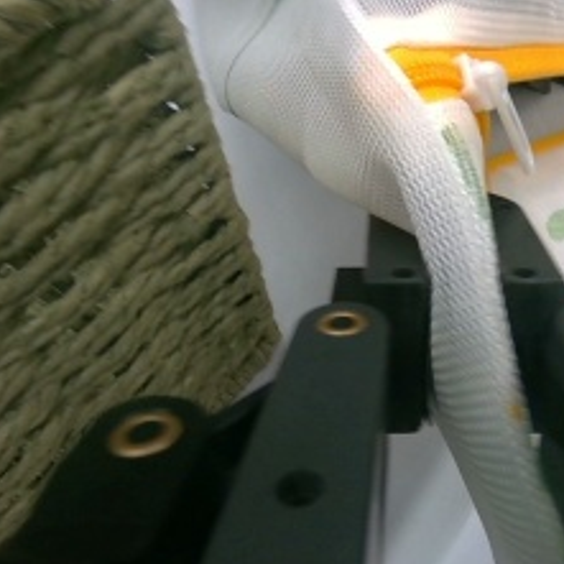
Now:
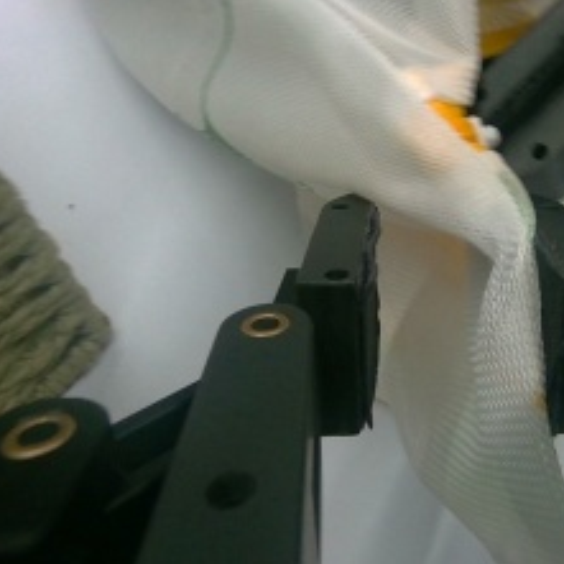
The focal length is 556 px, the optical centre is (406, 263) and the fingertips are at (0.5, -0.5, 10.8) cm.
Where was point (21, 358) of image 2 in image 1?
[224, 356]
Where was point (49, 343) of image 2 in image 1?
[243, 344]
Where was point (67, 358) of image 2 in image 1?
[251, 357]
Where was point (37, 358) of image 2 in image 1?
[233, 357]
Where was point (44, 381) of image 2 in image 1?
[235, 377]
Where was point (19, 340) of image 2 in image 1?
[224, 341]
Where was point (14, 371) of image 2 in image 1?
[217, 367]
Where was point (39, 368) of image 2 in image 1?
[233, 366]
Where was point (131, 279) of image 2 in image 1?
[292, 291]
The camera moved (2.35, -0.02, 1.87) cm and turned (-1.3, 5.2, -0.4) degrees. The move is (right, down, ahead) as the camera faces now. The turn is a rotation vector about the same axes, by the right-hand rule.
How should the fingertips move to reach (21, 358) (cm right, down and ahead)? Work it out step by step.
Match in image 1: (224, 356)
Lens distortion: small
With the camera's turn undone = (224, 356) rotated by (1.3, -5.2, 0.4) degrees = (166, 345)
Shift in x = 166 - 21 = 145 px
Pixels from centre = 166 - 406 = -240 px
Depth = (focal length * move right - pixels from centre * move ahead) / shift = (556 * 2.35 - (-240) * 1.87) / 145 = (1306.6 - (-448.8)) / 145 = 1755.4 / 145 = 12.1 cm
Right of the camera = (x - centre x) * depth / focal length = (21 - 406) * 12.1 / 556 = -8.4 cm
Down from the camera = (y - centre y) * depth / focal length = (358 - 263) * 12.1 / 556 = 2.1 cm
Offset = (right, down, depth) - fingertips = (-8.4, 2.1, 12.1) - (0.5, -0.5, 10.8) = (-8.9, 2.6, 1.3) cm
If I closed now, would that point be between the fingertips? no
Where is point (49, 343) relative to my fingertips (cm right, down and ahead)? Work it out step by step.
Match in image 1: (243, 344)
Lens distortion: small
With the camera's turn undone = (243, 344) rotated by (1.3, -5.2, 0.4) degrees = (187, 332)
Shift in x = 187 - 49 = 138 px
Pixels from centre = 187 - 406 = -219 px
Depth = (focal length * move right - pixels from centre * move ahead) / shift = (556 * 2.35 - (-219) * 1.87) / 138 = (1306.6 - (-409.53)) / 138 = 1716.13 / 138 = 12.4 cm
Right of the camera = (x - centre x) * depth / focal length = (49 - 406) * 12.4 / 556 = -8.0 cm
Down from the camera = (y - centre y) * depth / focal length = (343 - 263) * 12.4 / 556 = 1.8 cm
Offset = (right, down, depth) - fingertips = (-8.0, 1.8, 12.4) - (0.5, -0.5, 10.8) = (-8.5, 2.3, 1.6) cm
If I closed now, would that point be between the fingertips? no
